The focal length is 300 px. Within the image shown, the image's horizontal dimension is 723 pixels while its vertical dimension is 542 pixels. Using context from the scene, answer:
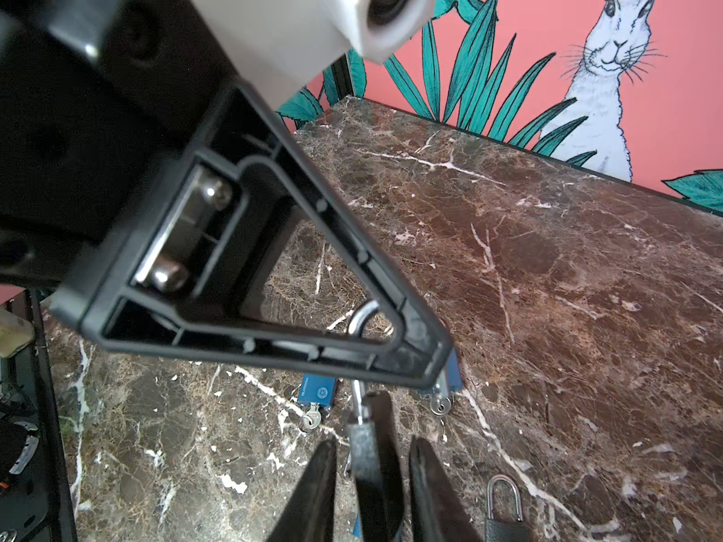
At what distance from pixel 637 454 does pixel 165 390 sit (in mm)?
482

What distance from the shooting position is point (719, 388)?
251 millimetres

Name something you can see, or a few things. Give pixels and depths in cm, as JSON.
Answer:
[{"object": "small grey metal padlock", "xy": [361, 441], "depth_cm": 8.4}]

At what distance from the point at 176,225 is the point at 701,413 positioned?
0.390 m

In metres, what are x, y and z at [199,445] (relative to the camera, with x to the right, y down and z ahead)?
(-0.170, 0.173, 0.320)

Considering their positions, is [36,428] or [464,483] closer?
[464,483]

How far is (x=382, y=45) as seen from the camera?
0.354ft

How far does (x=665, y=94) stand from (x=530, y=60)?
0.169 meters

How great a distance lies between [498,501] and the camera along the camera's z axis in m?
0.239

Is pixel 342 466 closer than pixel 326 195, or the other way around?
pixel 326 195

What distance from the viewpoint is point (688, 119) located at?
354mm

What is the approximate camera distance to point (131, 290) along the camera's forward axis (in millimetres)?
67

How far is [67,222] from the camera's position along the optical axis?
6.2 cm

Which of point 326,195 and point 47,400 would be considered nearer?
point 326,195

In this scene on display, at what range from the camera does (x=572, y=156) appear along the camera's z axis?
470 mm

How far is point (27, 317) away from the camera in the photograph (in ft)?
1.652

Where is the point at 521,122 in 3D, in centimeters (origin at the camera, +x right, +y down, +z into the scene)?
(26.5, -22.9, 50.1)

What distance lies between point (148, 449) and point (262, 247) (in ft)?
1.188
